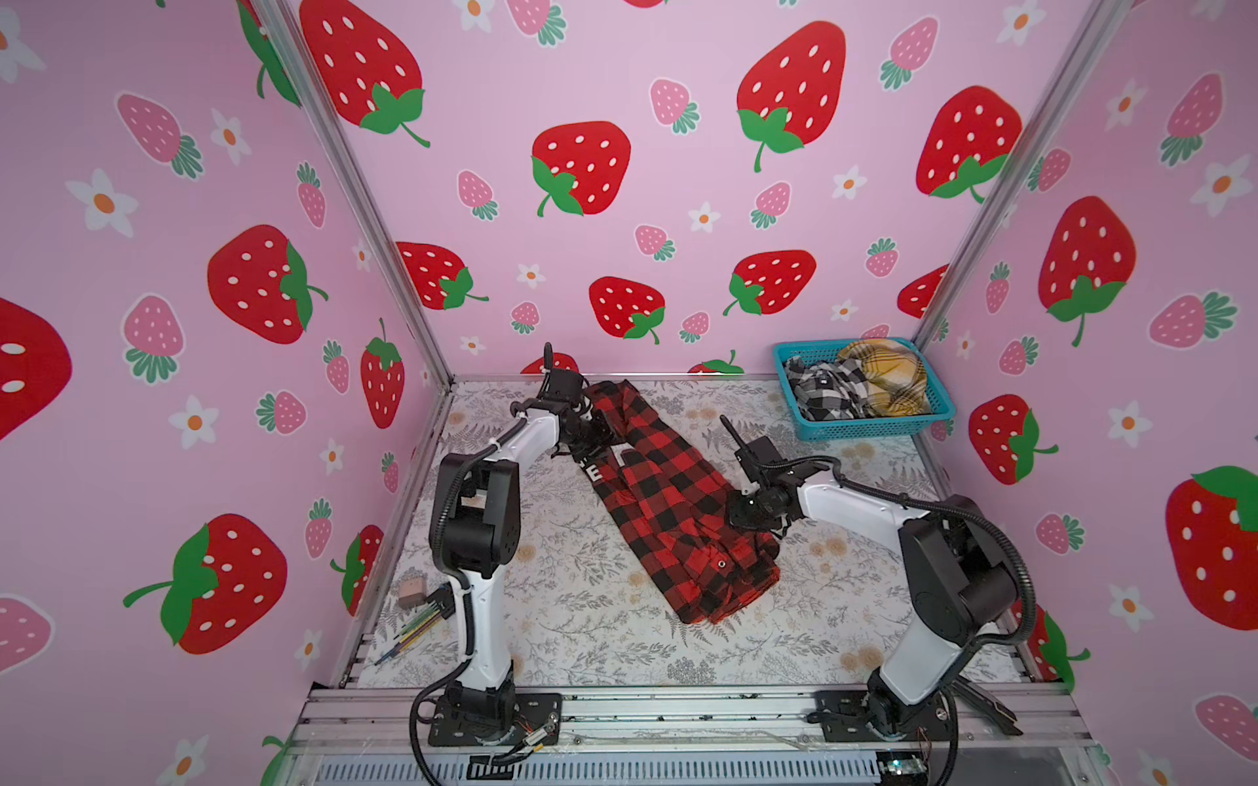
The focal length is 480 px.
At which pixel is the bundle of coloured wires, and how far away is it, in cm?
(415, 631), 82.9 cm
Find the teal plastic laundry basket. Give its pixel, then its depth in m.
(837, 388), 1.086 m
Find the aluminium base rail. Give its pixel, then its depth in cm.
(338, 737), 74.1 cm
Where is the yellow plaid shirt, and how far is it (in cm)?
(895, 378), 108.8 cm
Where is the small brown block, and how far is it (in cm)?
(411, 591), 86.4 cm
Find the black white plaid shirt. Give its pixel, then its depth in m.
(824, 390), 1.071 m
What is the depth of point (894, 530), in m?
0.523
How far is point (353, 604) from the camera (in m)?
0.893
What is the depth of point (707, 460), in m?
1.065
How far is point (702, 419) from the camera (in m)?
1.150
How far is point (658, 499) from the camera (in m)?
0.967
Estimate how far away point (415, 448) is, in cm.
114.0
